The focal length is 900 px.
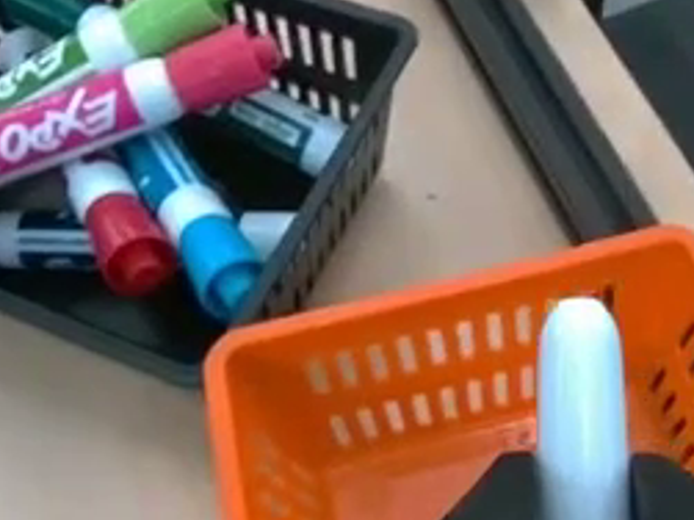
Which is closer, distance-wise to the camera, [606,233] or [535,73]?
[606,233]

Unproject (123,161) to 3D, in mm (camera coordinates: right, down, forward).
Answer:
(-59, -26, 259)

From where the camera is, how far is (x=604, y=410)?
9.9cm

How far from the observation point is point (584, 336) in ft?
0.339

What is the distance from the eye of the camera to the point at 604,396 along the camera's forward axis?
3.93 inches

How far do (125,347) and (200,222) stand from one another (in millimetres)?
38

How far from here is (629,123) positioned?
0.911 feet

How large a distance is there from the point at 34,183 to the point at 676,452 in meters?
0.188

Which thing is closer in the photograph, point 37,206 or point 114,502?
point 114,502

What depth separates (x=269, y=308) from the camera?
216mm

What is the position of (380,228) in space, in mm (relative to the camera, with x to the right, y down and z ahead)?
(11, -9, 274)

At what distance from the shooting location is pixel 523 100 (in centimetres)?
26.9

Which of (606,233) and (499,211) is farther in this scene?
(499,211)

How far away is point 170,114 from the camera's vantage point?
24.8 cm

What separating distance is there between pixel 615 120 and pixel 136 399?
0.166 meters

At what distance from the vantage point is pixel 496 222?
0.884ft

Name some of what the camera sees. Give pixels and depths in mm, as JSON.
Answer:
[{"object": "black bin", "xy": [62, 103], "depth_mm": 249}, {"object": "empty orange bin", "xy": [435, 424], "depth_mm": 230}]

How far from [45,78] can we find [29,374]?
0.268ft
